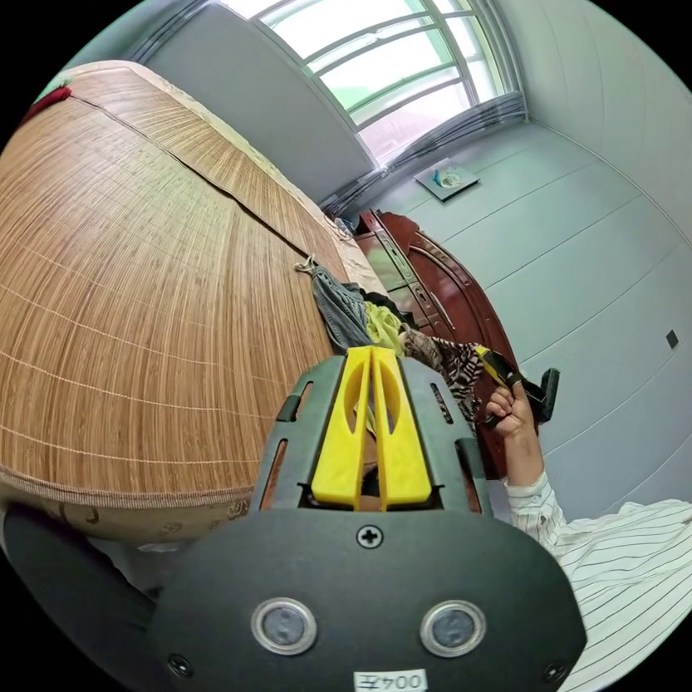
> At what distance from the camera does point (284,283) appear?
A) 33 cm B) 23 cm C) 46 cm D) 66 cm
D
> Can you tell if point (318,150) is more than 400 cm away from the camera?
A) No B) Yes
A
> For my depth test, please say which of point (536,242) and point (493,469) is the farther object.
A) point (536,242) B) point (493,469)
A
> Point (318,150) and point (507,196): distance?
A) 287 cm B) 116 cm C) 183 cm
C
> Say the depth of point (507,196).
A) 688 cm B) 329 cm C) 157 cm D) 1439 cm
C
> What is the distance between the camera and point (385,256)?
A) 57 cm B) 102 cm C) 325 cm D) 183 cm
D
> Guess how far point (450,493) is from the lens.
A) 26 cm B) 12 cm C) 6 cm D) 3 cm
C
